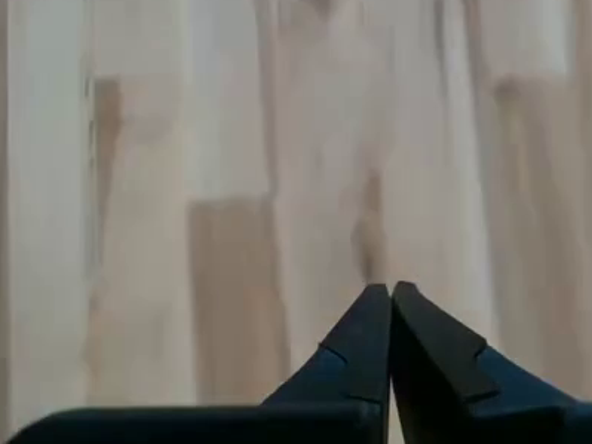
(1) What is the distance between the camera and the spot at <380, 327>? Roughly is fine. Spell it out.
Solution: eight centimetres
(2) Guess how far the spot at <281, 24> is from the lens. Roughly is fine. Spell it out.
Solution: twenty-three centimetres
(3) How far is the spot at <204, 141> away from the spot at <380, 327>? Roughly is fine. Spell it out.
Solution: seventeen centimetres
(4) How far off is the spot at <106, 175> from whoever took this picture? Roughly is fine. Spell it out.
Solution: twenty-four centimetres
